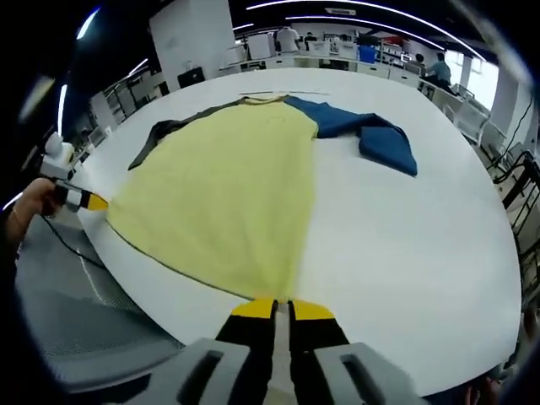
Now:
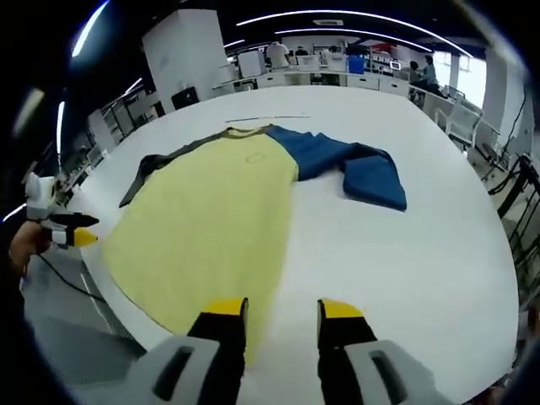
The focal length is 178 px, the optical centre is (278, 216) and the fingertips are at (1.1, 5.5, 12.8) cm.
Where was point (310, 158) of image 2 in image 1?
[329, 121]
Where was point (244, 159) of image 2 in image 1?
[263, 122]
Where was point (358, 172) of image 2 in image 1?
[374, 137]
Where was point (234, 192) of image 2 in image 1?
[256, 148]
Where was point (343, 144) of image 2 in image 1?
[358, 115]
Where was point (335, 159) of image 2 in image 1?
[353, 124]
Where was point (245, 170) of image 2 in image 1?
[265, 131]
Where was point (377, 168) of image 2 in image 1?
[391, 137]
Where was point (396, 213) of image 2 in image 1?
[408, 176]
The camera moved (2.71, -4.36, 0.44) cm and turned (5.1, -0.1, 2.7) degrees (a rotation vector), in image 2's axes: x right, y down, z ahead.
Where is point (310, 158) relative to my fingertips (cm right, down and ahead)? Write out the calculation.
Match in image 1: (329, 121)
Lens distortion: too large to triangulate
Depth ≈ 27.0 cm
Right of the camera ≈ 5.1 cm
Down from the camera ≈ -9.4 cm
From the fingertips = (right, down, depth) − fingertips = (5.1, -9.4, 27.0) − (1.1, 5.5, 12.8) = (4.0, -14.9, 14.2) cm
If I closed now, would that point be between the fingertips? no
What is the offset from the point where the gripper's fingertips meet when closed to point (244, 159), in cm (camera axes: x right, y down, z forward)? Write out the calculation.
Match in image 1: (263, 122)
Lens distortion: too large to triangulate
Depth ≈ 30.8 cm
Right of the camera ≈ -6.3 cm
Down from the camera ≈ -10.4 cm
From the fingertips = (right, down, depth) − fingertips = (-6.3, -10.4, 30.8) − (1.1, 5.5, 12.8) = (-7.4, -15.9, 18.0) cm
If I closed now, would that point be between the fingertips? no
